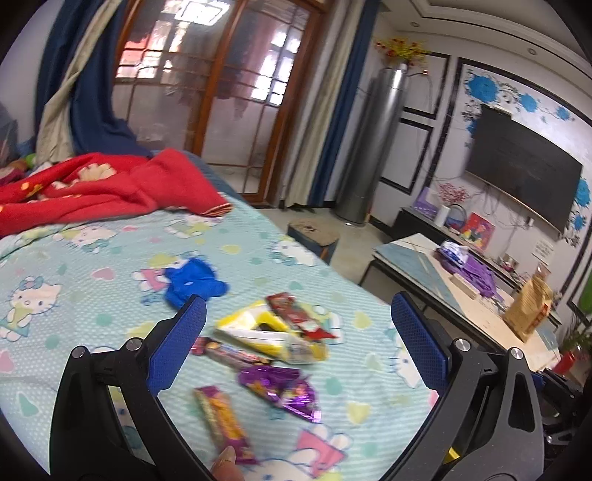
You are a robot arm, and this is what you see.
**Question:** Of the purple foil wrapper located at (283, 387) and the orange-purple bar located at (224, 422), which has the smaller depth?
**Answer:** The orange-purple bar

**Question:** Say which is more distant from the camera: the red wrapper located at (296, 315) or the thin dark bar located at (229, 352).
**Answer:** The red wrapper

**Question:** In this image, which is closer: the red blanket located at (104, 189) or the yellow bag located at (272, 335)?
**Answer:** The yellow bag

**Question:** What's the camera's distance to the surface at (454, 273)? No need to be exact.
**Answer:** About 85 cm

